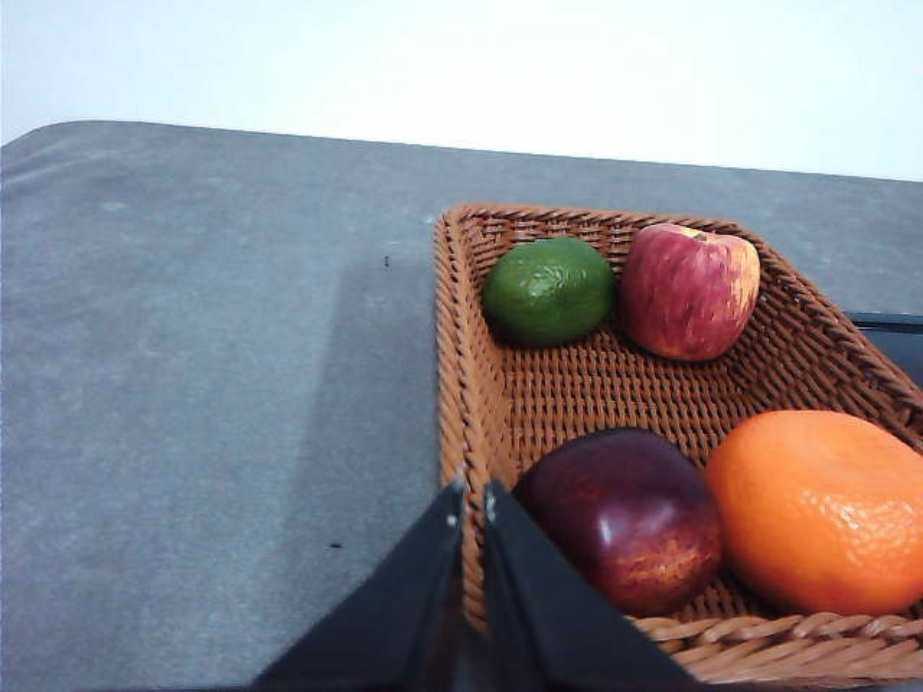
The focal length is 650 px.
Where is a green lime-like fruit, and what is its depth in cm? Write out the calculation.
Pixel: (550, 293)
Edge pixels: (540, 239), (556, 345)
Span in the image = √((556 − 540)² + (345 − 239)²) = 107 px
Actual span ≈ 5.7 cm
Distance from the camera = focal length × actual span ÷ span in the image = 650 × 5.7 ÷ 107 = 34.6 cm
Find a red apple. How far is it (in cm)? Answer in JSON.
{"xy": [691, 290], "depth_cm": 33.0}
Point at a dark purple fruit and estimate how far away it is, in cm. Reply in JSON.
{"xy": [623, 519], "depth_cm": 19.2}
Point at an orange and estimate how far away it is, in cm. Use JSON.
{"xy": [818, 511], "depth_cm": 20.6}
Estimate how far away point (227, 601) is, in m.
0.232
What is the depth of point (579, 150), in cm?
72.1
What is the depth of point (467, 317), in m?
0.282
